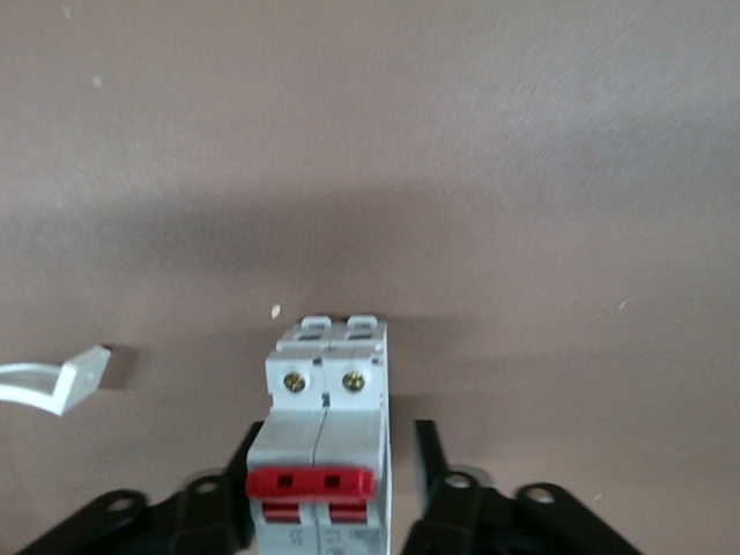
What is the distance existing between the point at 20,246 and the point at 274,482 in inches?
5.69

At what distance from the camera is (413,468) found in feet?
0.610

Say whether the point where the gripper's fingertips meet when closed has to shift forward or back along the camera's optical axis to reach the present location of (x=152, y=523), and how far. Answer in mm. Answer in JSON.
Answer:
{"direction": "back", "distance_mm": 57}

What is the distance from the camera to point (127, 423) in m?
0.189

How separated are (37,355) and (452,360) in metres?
0.171

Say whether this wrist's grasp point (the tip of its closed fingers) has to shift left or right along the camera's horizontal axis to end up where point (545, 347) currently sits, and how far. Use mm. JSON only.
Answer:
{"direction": "right", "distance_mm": 77}

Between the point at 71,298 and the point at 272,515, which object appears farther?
the point at 71,298

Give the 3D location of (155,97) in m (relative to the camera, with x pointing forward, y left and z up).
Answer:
(0.158, 0.078, 0.065)

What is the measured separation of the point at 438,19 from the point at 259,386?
0.151 meters

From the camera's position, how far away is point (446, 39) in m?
0.149

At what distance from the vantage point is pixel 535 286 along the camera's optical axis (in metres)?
0.166

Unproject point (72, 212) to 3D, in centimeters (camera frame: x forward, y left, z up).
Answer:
(16.9, 11.5, 2.6)

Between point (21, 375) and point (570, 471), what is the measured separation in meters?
0.225

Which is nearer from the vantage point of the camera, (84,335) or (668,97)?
(668,97)

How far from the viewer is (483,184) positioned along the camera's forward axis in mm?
159

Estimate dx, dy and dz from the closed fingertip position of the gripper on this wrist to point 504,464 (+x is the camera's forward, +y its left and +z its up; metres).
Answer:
(0.019, -0.065, -0.016)

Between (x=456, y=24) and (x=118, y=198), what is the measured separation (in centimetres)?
13.6

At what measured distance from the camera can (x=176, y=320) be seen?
0.177m

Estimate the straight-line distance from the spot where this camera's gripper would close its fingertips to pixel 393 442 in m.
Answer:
0.028

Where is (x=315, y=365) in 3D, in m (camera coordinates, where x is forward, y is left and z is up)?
(0.133, 0.017, -0.026)

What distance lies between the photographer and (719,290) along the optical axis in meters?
0.162

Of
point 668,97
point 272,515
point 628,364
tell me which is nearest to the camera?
point 272,515

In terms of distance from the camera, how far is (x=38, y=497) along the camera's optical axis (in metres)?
0.200

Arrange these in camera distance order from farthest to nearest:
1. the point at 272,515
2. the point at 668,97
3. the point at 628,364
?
the point at 628,364 → the point at 668,97 → the point at 272,515

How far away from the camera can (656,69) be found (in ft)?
0.483

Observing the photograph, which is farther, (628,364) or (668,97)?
(628,364)

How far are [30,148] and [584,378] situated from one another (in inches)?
8.94
